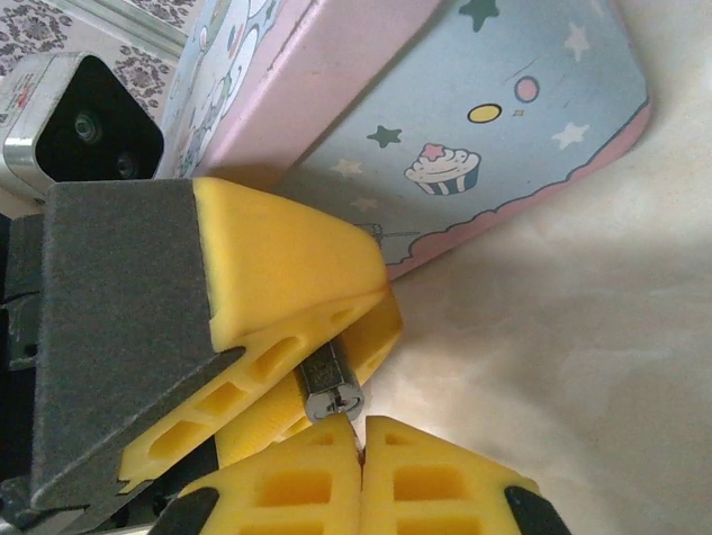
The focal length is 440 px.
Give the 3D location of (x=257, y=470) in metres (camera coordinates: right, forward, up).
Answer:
(-0.016, 0.069, -0.032)

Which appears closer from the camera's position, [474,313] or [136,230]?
[136,230]

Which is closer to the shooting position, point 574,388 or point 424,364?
point 574,388

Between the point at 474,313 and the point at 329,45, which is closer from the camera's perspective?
the point at 329,45

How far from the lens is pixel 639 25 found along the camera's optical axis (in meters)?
0.109

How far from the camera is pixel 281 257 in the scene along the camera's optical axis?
3.16 inches

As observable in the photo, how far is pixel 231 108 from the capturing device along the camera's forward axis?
0.095m

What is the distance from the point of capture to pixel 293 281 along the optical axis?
3.08 inches

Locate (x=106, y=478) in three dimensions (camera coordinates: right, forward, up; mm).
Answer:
(-41, 71, -34)

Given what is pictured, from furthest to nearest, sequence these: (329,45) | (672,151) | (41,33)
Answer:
(41,33)
(672,151)
(329,45)

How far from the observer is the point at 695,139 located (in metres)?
0.092

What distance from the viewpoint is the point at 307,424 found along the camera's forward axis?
113 mm

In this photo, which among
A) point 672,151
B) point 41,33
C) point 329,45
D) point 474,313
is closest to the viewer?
point 329,45

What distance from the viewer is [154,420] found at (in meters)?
0.069

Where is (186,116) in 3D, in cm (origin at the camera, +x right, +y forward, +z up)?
(-5.9, 15.3, 5.2)

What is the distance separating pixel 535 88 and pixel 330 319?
58 millimetres

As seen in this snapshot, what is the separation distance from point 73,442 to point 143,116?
118mm

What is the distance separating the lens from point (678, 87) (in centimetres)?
9.7

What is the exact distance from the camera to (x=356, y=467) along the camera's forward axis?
2.72 inches

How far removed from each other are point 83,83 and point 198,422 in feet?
0.350

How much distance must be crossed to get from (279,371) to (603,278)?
7.4 cm

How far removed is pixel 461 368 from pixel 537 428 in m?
0.027

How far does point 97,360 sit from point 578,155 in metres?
0.105
